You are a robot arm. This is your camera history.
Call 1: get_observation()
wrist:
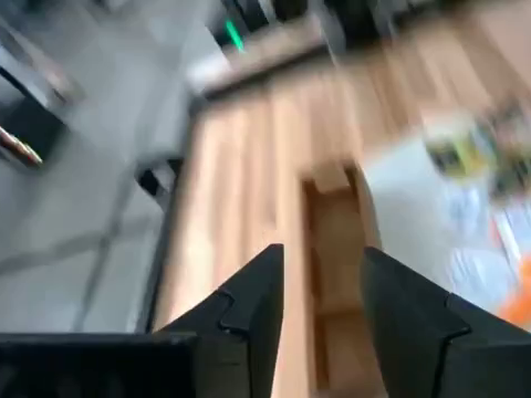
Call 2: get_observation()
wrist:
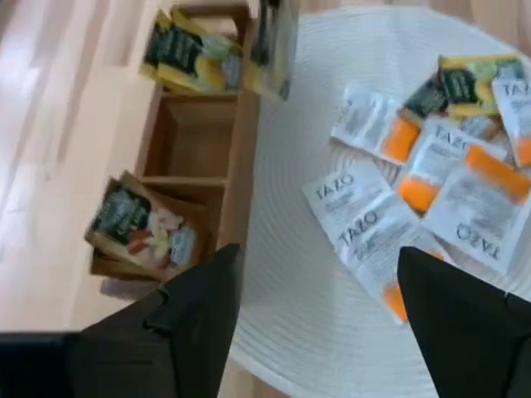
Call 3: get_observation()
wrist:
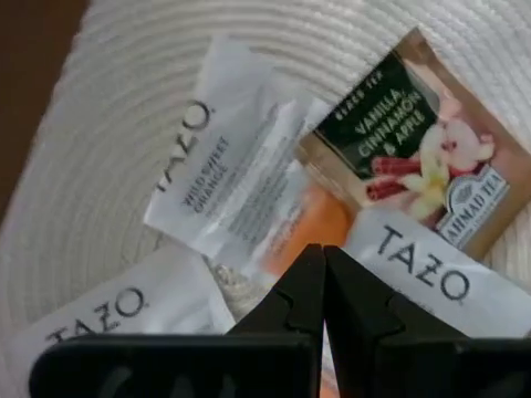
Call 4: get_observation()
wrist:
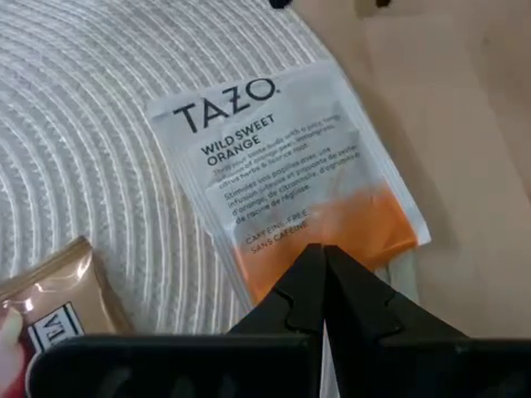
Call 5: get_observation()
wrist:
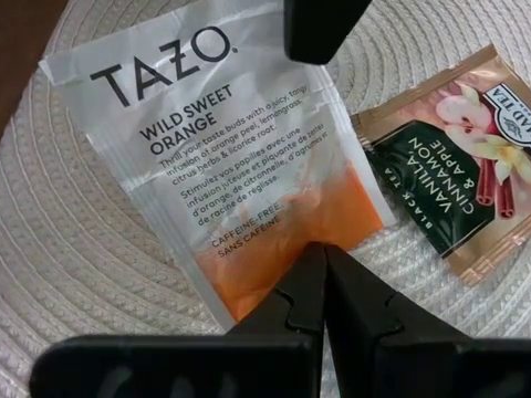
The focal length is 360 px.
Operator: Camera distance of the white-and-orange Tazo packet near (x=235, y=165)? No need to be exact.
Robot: That's 0.09 m.
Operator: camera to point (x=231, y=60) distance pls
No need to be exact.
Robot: Roughly 0.09 m.
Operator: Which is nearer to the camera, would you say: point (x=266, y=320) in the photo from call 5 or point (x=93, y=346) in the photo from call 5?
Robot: Point (x=93, y=346) in the photo from call 5, by the look of it.
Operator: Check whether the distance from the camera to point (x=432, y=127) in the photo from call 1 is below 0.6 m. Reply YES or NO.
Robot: YES.
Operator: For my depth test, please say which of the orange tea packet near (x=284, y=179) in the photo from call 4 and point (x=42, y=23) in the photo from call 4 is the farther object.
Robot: It would be point (x=42, y=23) in the photo from call 4.
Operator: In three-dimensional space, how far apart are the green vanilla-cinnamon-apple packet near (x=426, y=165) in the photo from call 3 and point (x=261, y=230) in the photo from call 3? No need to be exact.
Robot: 0.06 m
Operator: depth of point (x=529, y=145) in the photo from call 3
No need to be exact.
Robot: Somewhere near 0.13 m.
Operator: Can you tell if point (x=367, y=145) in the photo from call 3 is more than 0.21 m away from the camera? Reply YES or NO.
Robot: NO.
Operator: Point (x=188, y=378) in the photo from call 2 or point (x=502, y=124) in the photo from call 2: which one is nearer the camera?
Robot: Point (x=188, y=378) in the photo from call 2 is closer to the camera.
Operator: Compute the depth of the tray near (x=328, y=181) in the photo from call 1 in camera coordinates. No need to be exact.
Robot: Roughly 0.44 m from the viewpoint.
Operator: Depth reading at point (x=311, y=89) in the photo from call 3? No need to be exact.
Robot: The camera is 0.13 m from point (x=311, y=89) in the photo from call 3.
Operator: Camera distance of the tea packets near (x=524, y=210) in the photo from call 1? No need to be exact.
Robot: The depth is 0.33 m.
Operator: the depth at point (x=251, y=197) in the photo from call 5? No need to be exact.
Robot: 0.09 m or so.
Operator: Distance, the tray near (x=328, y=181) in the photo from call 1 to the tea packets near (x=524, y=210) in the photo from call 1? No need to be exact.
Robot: Looks like 0.21 m.
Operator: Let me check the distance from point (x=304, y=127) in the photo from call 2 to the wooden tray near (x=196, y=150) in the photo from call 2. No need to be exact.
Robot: The distance is about 0.10 m.
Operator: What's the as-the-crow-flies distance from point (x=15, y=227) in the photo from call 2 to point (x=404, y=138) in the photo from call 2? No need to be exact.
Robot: That's roughly 0.34 m.
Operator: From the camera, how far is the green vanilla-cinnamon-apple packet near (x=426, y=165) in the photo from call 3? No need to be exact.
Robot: It's roughly 0.12 m from the lens.
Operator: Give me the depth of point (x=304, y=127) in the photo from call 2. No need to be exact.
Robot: 0.32 m from the camera.
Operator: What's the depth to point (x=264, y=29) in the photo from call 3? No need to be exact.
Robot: Maybe 0.14 m.
